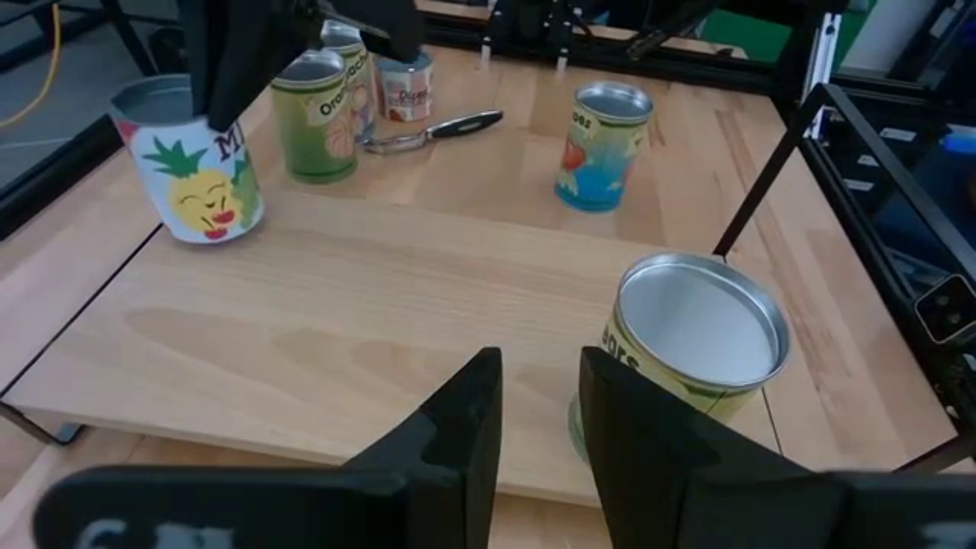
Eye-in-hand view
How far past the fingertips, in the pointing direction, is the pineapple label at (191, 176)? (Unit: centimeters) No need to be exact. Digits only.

20

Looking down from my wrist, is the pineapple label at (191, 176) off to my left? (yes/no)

Yes.

